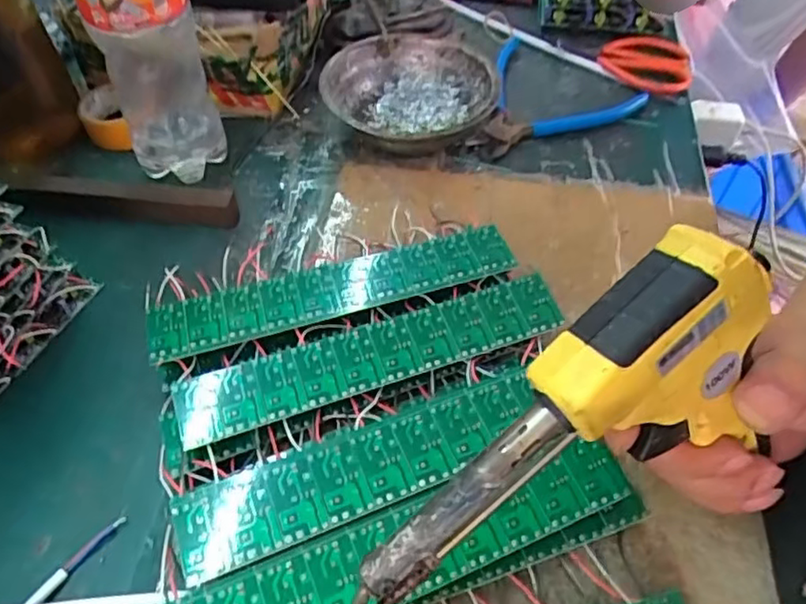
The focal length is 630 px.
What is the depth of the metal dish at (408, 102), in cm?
47.5
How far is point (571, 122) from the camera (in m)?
0.496
